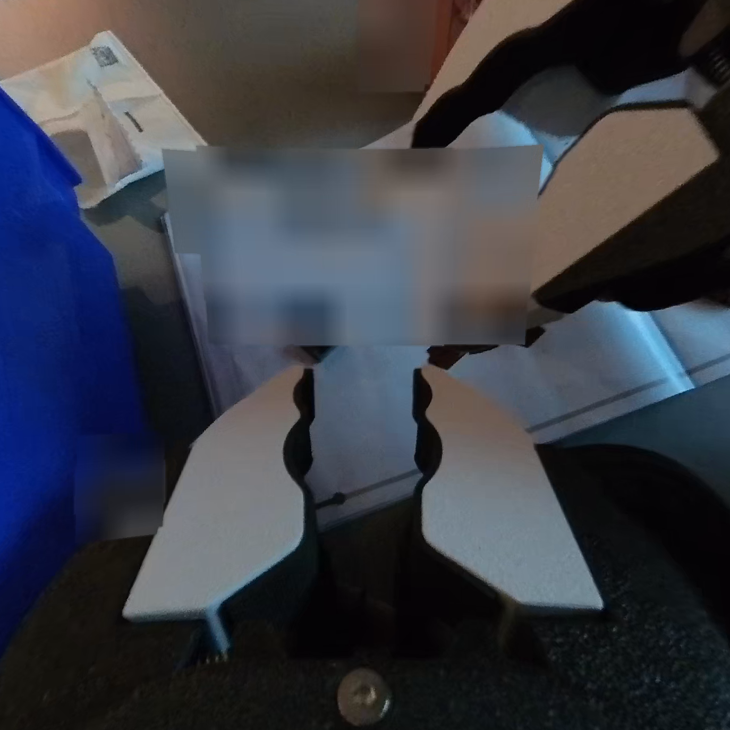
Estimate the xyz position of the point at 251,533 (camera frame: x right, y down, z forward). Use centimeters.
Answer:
(-2.0, 3.0, 7.2)

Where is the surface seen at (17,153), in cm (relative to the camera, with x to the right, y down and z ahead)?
(-11.7, -6.9, 15.0)

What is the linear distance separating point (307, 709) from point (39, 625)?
0.139ft

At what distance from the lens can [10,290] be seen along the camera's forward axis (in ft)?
0.385

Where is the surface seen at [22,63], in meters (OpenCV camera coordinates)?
(-0.211, -0.181, 0.281)

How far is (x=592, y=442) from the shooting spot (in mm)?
173

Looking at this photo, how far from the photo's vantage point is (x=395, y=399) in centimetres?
18.5

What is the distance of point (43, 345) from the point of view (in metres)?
0.125

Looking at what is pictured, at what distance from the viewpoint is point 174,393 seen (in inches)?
7.57

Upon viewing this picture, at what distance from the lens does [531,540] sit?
0.070 m

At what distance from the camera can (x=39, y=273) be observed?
0.136m

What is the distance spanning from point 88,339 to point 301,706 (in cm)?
15.1

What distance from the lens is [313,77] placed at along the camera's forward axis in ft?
0.863

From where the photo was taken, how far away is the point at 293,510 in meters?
0.077
